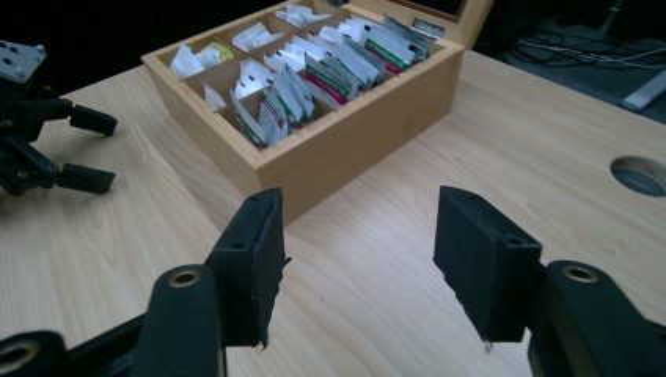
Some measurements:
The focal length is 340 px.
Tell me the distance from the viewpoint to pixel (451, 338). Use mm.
219
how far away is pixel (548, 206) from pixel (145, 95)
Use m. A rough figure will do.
0.47
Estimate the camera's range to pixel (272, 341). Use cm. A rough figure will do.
23
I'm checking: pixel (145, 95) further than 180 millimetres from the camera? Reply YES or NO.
YES
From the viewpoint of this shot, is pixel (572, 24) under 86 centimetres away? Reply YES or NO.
NO
